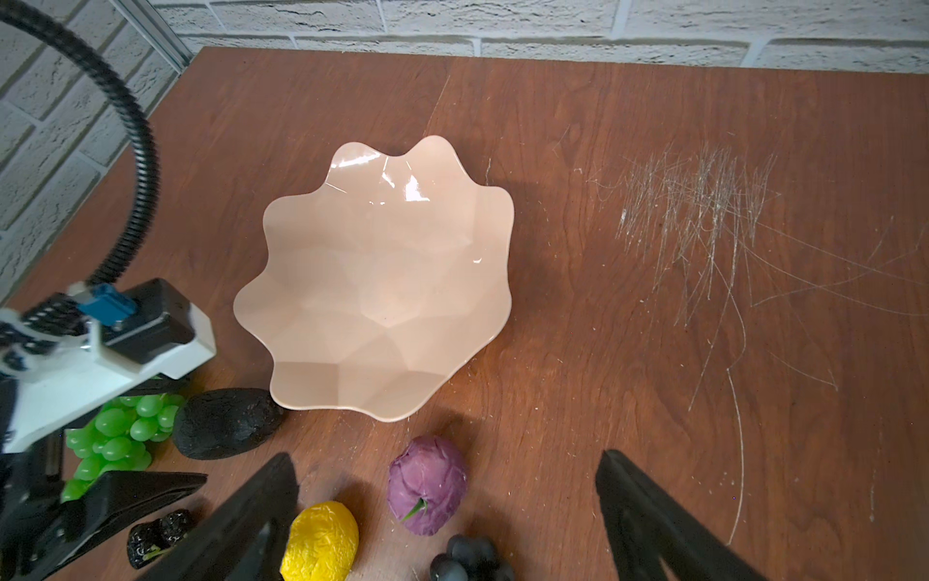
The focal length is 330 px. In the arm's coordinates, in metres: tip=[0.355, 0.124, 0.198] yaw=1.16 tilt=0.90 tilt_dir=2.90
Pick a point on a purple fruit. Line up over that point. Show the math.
Purple fruit: pixel (427, 485)
Where the gripper would land: (494, 447)
Gap right in the image ≈ -0.043 m
Gap up in the image ≈ -0.020 m
Image right, in the arm's axes = (cos(yaw), sin(yaw)) = (cos(1.16), sin(1.16)) = (0.399, 0.917)
Image up, in the arm's axes = (-sin(yaw), cos(yaw)) = (-0.917, 0.399)
Move = gap right × image right + gap up × image up = -0.043 × (0.399, 0.917) + (-0.020) × (-0.917, 0.399) = (0.001, -0.047) m
Target = tip + move = (0.355, 0.124) + (0.001, -0.047) = (0.356, 0.077) m
Length of the move = √(0.001² + (-0.047)²) = 0.047 m
Already lined up (within 0.02 m)? 0.047 ≥ 0.02, so no
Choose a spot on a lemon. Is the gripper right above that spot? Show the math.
Lemon: pixel (321, 551)
Where the gripper would land: (494, 447)
Gap right in the image ≈ -0.121 m
Gap up in the image ≈ -0.060 m
Image right, in the arm's axes = (cos(yaw), sin(yaw)) = (cos(1.16), sin(1.16)) = (0.399, 0.917)
Image up, in the arm's axes = (-sin(yaw), cos(yaw)) = (-0.917, 0.399)
Move = gap right × image right + gap up × image up = -0.121 × (0.399, 0.917) + (-0.060) × (-0.917, 0.399) = (0.007, -0.135) m
Target = tip + move = (0.355, 0.124) + (0.007, -0.135) = (0.362, -0.011) m
Length of the move = √(0.007² + (-0.135)²) = 0.135 m
Lined up (within 0.02 m)? 0.135 ≥ 0.02, so no
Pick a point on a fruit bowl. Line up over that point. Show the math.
Fruit bowl: pixel (379, 299)
Where the gripper would land: (494, 447)
Gap right in the image ≈ -0.109 m
Gap up in the image ≈ 0.129 m
Image right, in the arm's axes = (cos(yaw), sin(yaw)) = (cos(1.16), sin(1.16)) = (0.399, 0.917)
Image up, in the arm's axes = (-sin(yaw), cos(yaw)) = (-0.917, 0.399)
Move = gap right × image right + gap up × image up = -0.109 × (0.399, 0.917) + 0.129 × (-0.917, 0.399) = (-0.162, -0.048) m
Target = tip + move = (0.355, 0.124) + (-0.162, -0.048) = (0.193, 0.076) m
Length of the move = √((-0.162)² + (-0.048)²) = 0.169 m
Already lined up (within 0.02 m)? 0.169 ≥ 0.02, so no
